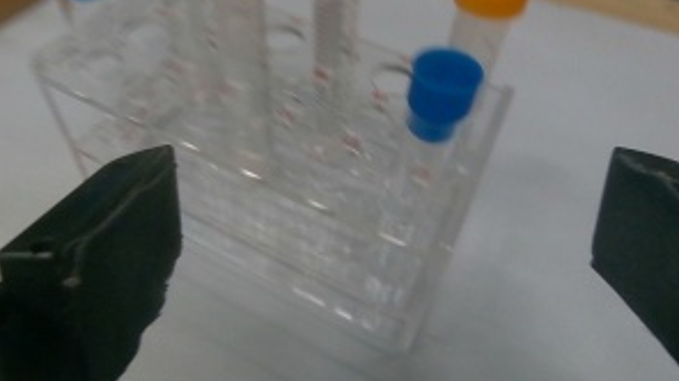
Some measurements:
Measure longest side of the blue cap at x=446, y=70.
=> about 21 millimeters
